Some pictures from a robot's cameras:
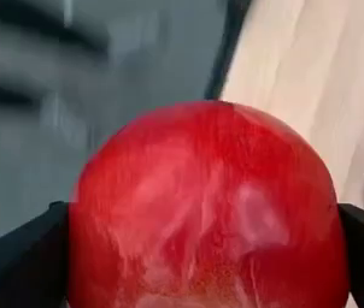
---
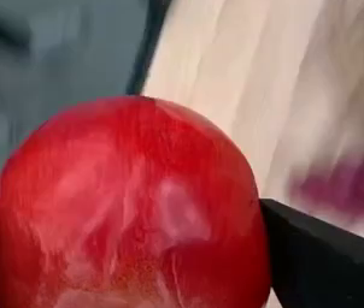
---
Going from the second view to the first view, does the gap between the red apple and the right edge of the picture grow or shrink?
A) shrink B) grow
A)
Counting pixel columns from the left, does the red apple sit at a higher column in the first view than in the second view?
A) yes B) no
A)
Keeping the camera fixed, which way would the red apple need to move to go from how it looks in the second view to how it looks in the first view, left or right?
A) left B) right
B)
